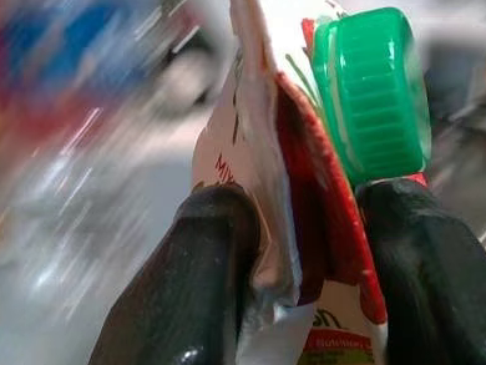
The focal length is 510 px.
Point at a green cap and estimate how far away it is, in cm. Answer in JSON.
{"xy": [374, 92], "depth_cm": 7.4}
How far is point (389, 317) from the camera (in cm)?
6.6
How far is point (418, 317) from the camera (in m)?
0.06
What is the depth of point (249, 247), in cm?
7.6
